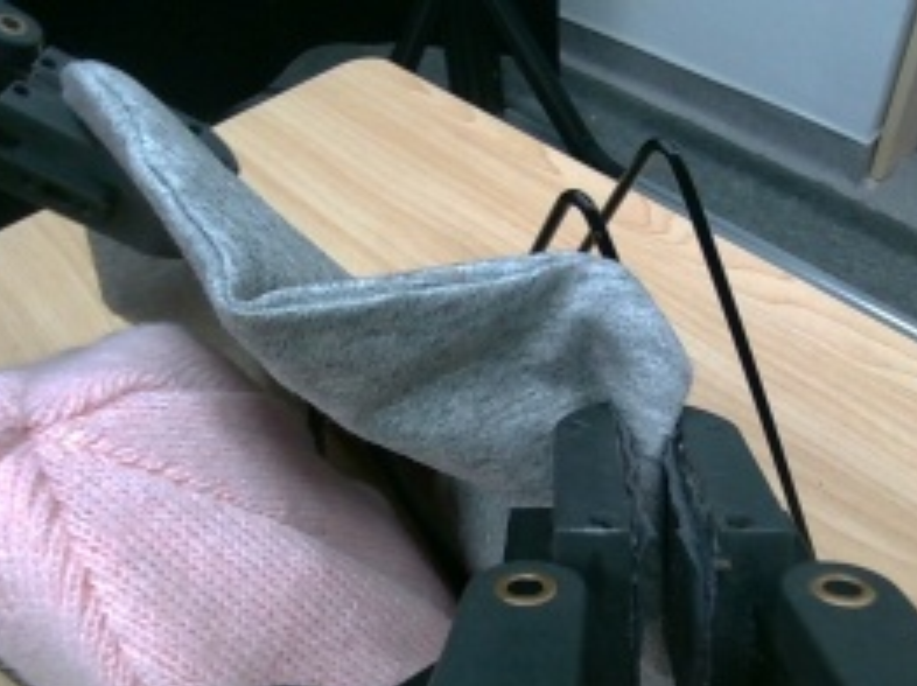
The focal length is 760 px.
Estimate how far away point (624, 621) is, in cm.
7.7
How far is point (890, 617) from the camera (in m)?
0.066
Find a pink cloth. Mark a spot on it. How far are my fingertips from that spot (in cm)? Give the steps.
Where the fingertips would meet: pixel (635, 477), depth ≈ 11.2 cm
Pink cloth: pixel (120, 519), depth ≈ 10.0 cm
Ahead = object depth - fingertip depth = 10.0 - 11.2 = -1.2 cm
Right of the fingertips ≈ -6.9 cm
Down from the fingertips ≈ 0.5 cm
Distance = sqrt(ahead^2 + right^2 + down^2) = sqrt((-1.2)^2 + (-6.9)^2 + 0.5^2) = 7.0 cm
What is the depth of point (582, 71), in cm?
165.7
